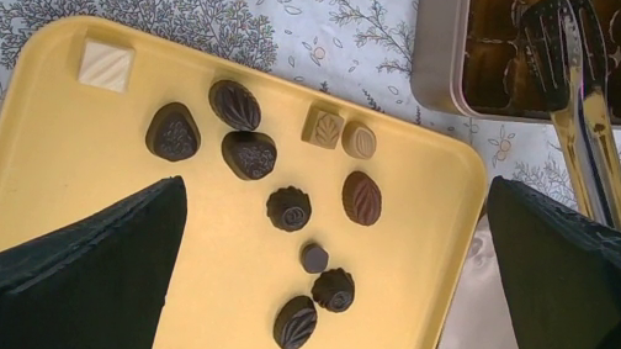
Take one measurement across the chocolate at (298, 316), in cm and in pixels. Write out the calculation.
Physical size ≈ 3.4 cm
Endpoints: (283, 347), (307, 299)
Apparent size = √((307 − 283)² + (347 − 299)²) = 54 px
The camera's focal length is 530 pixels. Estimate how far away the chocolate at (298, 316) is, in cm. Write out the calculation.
Distance = focal length × physical size ÷ apparent size = 530 × 3.4 ÷ 54 = 33.4 cm
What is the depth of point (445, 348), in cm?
40.6
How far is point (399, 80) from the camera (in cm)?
36.7
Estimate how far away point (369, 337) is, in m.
0.380
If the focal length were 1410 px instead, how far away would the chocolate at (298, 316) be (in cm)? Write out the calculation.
Distance = focal length × physical size ÷ apparent size = 1410 × 3.4 ÷ 54 = 88.8 cm
